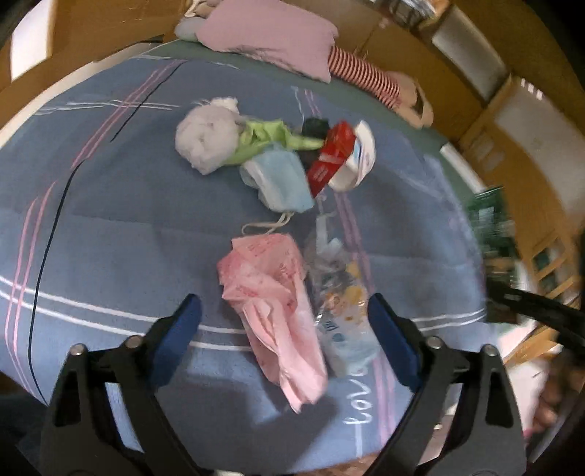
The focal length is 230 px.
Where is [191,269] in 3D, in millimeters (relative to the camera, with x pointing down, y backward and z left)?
(27, -167, 73)

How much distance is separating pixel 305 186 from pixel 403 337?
0.542 ft

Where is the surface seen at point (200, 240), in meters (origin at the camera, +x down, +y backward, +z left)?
(0.004, -0.182, 0.071)

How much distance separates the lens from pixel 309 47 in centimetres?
58.5

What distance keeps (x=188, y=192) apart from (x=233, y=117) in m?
0.095

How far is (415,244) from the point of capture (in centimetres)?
30.1

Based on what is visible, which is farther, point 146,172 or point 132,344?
point 146,172

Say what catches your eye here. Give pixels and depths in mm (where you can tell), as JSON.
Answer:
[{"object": "pink bag", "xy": [274, 300]}, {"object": "blue striped blanket", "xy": [146, 227], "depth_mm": 168}]

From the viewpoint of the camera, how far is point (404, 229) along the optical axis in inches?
12.11

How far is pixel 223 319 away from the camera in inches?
6.15

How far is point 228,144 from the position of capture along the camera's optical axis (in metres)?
0.203

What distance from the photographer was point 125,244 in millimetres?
152

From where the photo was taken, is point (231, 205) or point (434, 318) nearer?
point (231, 205)

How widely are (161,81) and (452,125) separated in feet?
5.921

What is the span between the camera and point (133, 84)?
275 millimetres

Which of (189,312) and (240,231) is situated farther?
(240,231)

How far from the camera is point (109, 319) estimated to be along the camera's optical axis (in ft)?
0.390

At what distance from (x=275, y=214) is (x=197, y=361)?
15.6cm
